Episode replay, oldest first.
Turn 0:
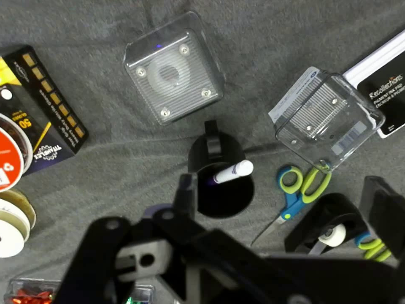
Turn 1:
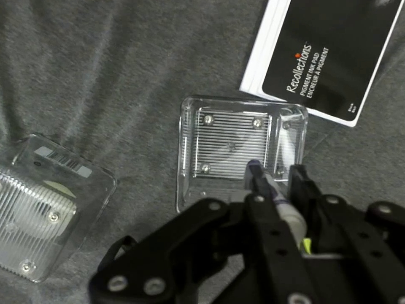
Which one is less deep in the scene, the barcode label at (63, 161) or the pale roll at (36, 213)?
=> The pale roll
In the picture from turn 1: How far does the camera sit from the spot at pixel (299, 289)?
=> 7.1 centimeters
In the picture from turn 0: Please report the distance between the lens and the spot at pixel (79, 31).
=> 38.6 centimeters
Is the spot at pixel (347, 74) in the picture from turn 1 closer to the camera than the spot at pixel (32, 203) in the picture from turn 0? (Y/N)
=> Y
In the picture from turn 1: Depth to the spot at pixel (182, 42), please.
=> 30.4 centimeters
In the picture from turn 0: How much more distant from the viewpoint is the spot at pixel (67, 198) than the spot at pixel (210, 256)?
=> 42.4 centimeters
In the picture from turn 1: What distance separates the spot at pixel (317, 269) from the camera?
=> 8.9 centimeters
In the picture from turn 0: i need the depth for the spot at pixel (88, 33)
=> 38.7 centimeters
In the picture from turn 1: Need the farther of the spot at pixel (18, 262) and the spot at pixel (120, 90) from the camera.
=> The spot at pixel (120, 90)
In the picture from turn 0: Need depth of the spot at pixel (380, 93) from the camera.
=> 41.0 centimeters
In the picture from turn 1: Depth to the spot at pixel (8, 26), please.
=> 30.1 centimeters
